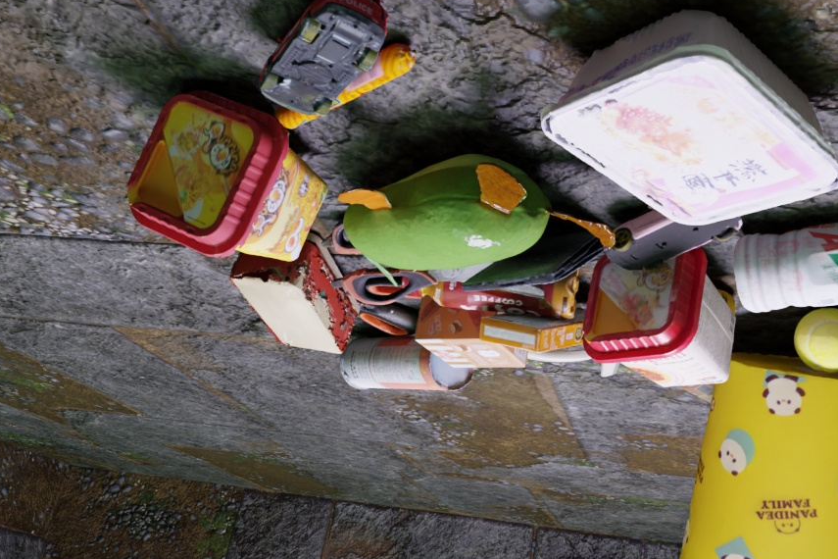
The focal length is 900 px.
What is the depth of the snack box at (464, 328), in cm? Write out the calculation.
Edges: (416, 325), (527, 357)
Actual span ≈ 12.7 cm
Span in the image = √((527 − 416)² + (357 − 325)²) = 116 px
Depth = focal length × actual span / span in the image = 900 × 12.7 / 116 = 98.5 cm
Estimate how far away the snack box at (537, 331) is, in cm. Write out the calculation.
Edges: (480, 336), (582, 330)
Actual span ≈ 10.6 cm
Span in the image = √((582 − 480)² + (336 − 330)²) = 102 px
Depth = focal length × actual span / span in the image = 900 × 10.6 / 102 = 93.5 cm
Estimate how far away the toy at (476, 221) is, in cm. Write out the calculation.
Edges: (366, 257), (603, 224)
Actual span ≈ 19.8 cm
Span in the image = √((603 − 366)² + (257 − 224)²) = 239 px
Depth = focal length × actual span / span in the image = 900 × 19.8 / 239 = 74.6 cm
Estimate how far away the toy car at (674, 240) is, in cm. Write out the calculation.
Edges: (619, 265), (739, 218)
Actual span ≈ 11.0 cm
Span in the image = √((739 − 619)² + (265 − 218)²) = 129 px
Depth = focal length × actual span / span in the image = 900 × 11.0 / 129 = 76.7 cm
